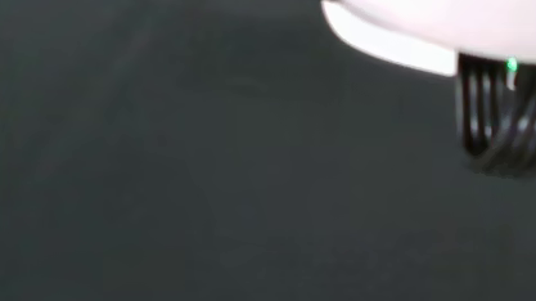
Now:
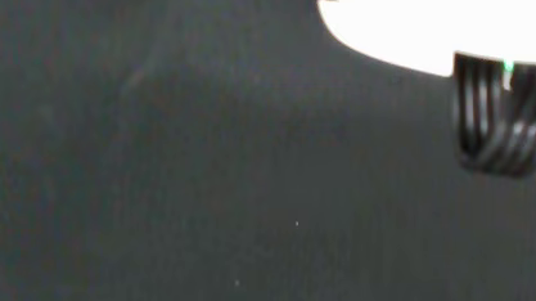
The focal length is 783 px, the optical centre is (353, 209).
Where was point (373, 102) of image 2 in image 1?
[323, 23]
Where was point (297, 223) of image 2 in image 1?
[261, 87]
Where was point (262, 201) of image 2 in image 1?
[243, 74]
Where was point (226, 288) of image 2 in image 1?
[211, 120]
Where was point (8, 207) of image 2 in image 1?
[99, 69]
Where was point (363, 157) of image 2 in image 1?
[309, 54]
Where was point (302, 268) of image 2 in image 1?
[258, 112]
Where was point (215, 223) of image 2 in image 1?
[213, 84]
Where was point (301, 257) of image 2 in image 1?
[258, 106]
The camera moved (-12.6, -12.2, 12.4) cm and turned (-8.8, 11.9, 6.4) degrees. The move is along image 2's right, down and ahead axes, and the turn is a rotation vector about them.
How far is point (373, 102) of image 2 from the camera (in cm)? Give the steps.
Match in image 1: (323, 23)
Lens distortion: small
Without the rotation = (323, 23) rotated by (8.8, -11.9, -6.4) degrees = (121, -104)
Shift in x = 121 - 373 = -252 px
Pixels from centre = 121 - 353 = -232 px
Depth = (focal length * move right - pixels from centre * move ahead) / shift = (783 * (-12.6) - (-232) * 12.4) / (-252) = (-9865.8 - (-2876.8)) / (-252) = -6989 / (-252) = 27.7 cm
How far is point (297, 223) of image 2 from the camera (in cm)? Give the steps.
Match in image 1: (261, 87)
Lens distortion: small
Without the rotation = (261, 87) rotated by (8.8, -11.9, -6.4) degrees = (61, -28)
Shift in y = -28 - 223 = -251 px
Pixels from centre = -28 - 209 = -237 px
Depth = (focal length * move down - pixels from centre * move ahead) / shift = (783 * (-12.2) - (-237) * 12.4) / (-251) = (-9552.6 - (-2938.8)) / (-251) = -6613.8 / (-251) = 26.3 cm
